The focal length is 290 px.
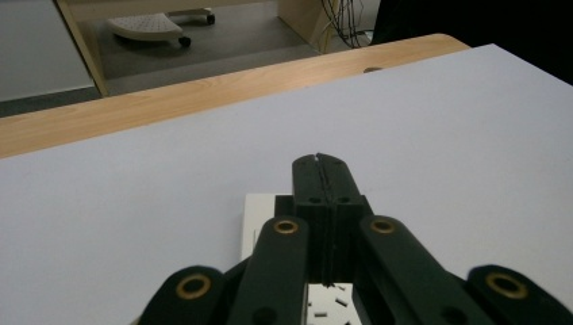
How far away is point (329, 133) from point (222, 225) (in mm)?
158

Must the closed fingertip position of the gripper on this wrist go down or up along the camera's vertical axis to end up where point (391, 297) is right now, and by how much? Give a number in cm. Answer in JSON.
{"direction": "down", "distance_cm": 1.9}

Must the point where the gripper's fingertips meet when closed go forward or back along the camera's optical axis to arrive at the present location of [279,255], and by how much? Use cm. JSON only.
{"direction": "back", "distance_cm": 5.1}

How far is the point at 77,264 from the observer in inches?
8.36

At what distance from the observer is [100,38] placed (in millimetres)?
1658

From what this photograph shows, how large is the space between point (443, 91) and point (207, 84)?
12.98 inches

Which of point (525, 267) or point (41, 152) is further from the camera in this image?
point (41, 152)

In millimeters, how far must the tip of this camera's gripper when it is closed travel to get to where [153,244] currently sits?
170

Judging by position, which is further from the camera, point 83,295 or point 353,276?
point 83,295

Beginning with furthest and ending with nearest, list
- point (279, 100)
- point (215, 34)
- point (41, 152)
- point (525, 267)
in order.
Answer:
point (215, 34) > point (279, 100) > point (41, 152) > point (525, 267)

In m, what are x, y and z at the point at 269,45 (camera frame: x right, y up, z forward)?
(-0.104, 0.706, 1.765)

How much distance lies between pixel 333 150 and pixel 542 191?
0.715ft

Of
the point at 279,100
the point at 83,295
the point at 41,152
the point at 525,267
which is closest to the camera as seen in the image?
the point at 83,295

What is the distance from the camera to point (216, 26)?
187.0 cm

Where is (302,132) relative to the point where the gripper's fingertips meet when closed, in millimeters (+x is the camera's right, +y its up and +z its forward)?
(7, 42, 215)

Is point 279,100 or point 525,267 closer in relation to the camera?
point 525,267

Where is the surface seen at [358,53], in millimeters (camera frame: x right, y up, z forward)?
(123, 187, 500)

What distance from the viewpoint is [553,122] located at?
0.382 m

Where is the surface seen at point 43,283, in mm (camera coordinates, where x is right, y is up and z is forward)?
(-168, -84, 202)

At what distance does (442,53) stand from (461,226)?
15.18 inches

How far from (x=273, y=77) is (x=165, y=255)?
0.961 ft

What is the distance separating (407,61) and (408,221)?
0.336 meters

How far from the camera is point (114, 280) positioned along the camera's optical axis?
207mm

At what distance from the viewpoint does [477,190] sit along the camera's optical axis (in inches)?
11.55

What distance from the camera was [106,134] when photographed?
0.300 meters

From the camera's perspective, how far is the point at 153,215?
9.60 inches

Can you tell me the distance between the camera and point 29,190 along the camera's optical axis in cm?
25.0
